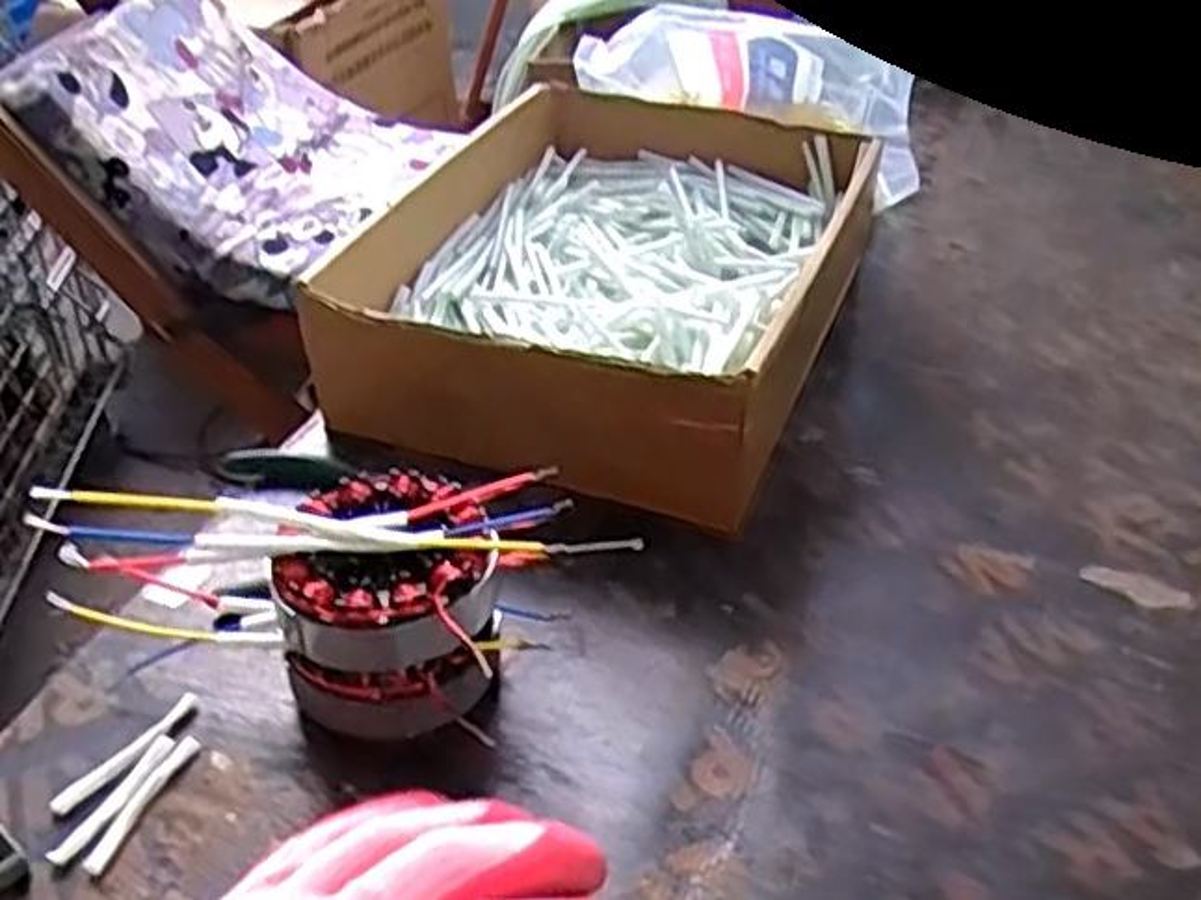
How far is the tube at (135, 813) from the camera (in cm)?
44.1
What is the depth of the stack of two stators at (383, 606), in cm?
47.2
